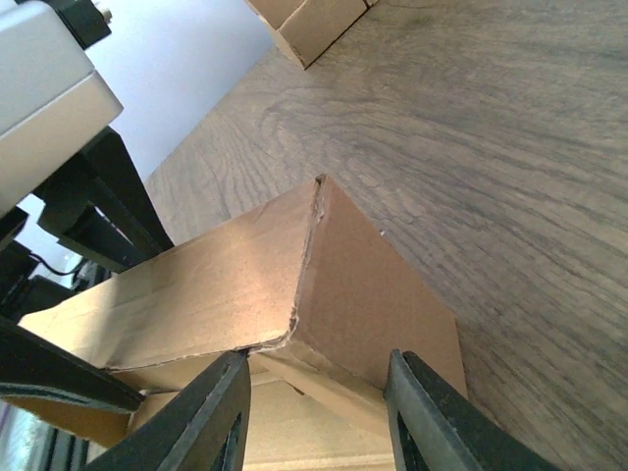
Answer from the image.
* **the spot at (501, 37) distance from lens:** 24.5 cm
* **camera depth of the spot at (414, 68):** 29.2 cm
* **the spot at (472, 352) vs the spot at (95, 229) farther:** the spot at (95, 229)
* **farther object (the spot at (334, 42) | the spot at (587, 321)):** the spot at (334, 42)
